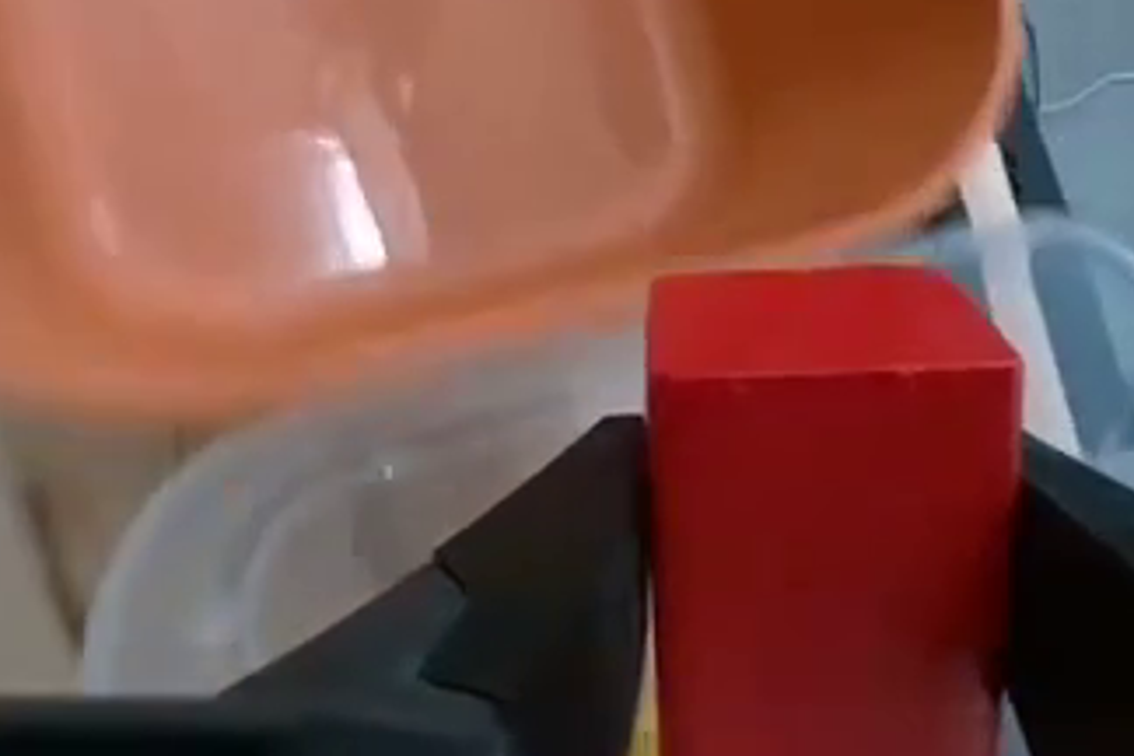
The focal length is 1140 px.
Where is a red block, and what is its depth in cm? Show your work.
Location: (827, 372)
Endpoints: (656, 582), (1006, 582)
Span in the image = 1006 - 656 = 350 px
Real span: about 2.8 cm
Distance = focal length * real span / span in the image = 1140 * 2.8 / 350 = 9.1 cm
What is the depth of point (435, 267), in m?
0.194
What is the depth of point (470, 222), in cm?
19.7
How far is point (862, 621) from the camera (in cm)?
9.2
